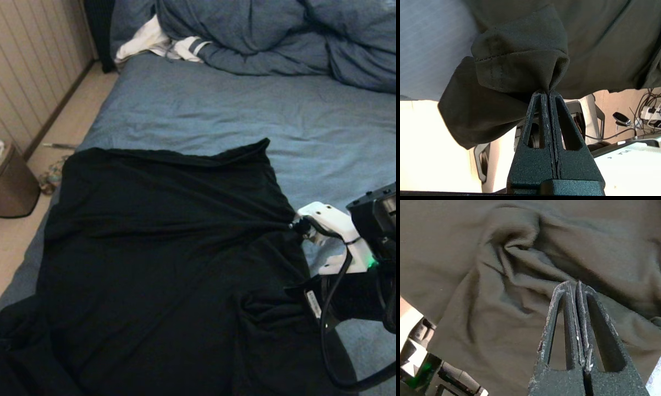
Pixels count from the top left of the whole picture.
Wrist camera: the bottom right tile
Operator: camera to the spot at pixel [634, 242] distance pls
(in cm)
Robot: Depth: 18.1 cm.
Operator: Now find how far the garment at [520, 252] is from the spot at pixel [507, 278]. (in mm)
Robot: 25 mm
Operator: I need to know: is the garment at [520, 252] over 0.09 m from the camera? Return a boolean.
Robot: true
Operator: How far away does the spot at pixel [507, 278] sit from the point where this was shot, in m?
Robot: It's 0.203 m away.
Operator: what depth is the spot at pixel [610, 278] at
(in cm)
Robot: The depth is 18.9 cm.
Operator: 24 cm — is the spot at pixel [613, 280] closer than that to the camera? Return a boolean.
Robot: true
